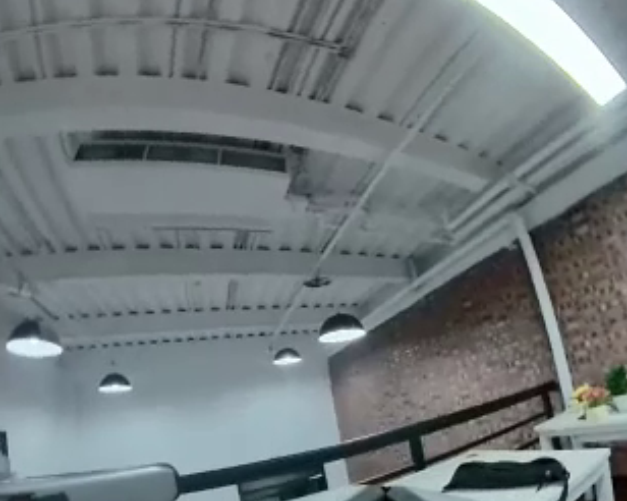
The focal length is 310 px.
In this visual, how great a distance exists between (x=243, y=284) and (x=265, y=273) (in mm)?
977

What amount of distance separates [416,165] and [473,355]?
82.43 inches

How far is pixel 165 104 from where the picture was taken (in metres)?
1.59

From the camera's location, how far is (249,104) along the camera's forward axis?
5.774 ft

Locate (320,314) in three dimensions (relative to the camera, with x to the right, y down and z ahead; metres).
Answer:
(0.107, 1.120, 5.403)

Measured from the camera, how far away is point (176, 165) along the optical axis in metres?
1.90

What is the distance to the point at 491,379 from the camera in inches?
100.46

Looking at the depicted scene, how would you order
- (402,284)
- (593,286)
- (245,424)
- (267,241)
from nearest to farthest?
(593,286), (267,241), (402,284), (245,424)

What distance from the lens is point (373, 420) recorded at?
4.70 meters

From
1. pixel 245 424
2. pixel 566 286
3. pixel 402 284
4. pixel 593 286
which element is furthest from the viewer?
pixel 245 424

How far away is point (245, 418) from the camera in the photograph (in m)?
5.47

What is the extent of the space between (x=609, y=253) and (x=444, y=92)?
1.70m

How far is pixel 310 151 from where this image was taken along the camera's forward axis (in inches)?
92.82

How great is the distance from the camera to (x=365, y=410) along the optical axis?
16.475 ft

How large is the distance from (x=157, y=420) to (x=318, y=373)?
3.38m

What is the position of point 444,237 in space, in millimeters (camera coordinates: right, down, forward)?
(1337, -180, 3028)

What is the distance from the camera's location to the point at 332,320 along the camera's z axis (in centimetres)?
302.8

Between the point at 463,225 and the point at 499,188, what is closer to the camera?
the point at 499,188

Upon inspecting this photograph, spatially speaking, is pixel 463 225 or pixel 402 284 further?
pixel 402 284

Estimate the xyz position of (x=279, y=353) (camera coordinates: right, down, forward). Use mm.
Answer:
(-633, 1763, 5244)

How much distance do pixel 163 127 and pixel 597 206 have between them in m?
2.95

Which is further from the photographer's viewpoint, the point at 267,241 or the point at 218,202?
the point at 267,241

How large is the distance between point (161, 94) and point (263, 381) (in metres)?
5.54
